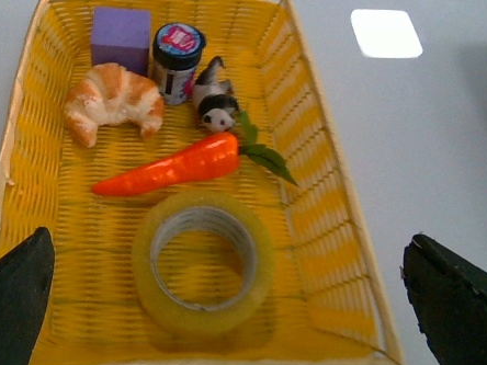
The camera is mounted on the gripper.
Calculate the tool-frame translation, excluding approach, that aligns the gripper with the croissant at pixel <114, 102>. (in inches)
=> 3.0 to the left, 3.8 down
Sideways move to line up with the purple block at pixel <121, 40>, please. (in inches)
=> 2.8 to the left
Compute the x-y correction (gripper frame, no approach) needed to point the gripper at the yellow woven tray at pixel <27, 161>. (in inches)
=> 5.6 to the left, 4.8 down
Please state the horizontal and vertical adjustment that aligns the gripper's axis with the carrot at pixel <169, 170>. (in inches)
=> 0.9 to the left, 5.5 down
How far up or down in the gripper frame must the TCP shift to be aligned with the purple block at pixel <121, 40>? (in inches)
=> 1.9 down
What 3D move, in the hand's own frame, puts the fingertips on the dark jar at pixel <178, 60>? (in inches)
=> 0.6 to the left, 2.2 down, 12.3 forward
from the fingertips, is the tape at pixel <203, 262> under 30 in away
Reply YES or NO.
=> YES
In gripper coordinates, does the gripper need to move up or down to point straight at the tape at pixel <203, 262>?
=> down
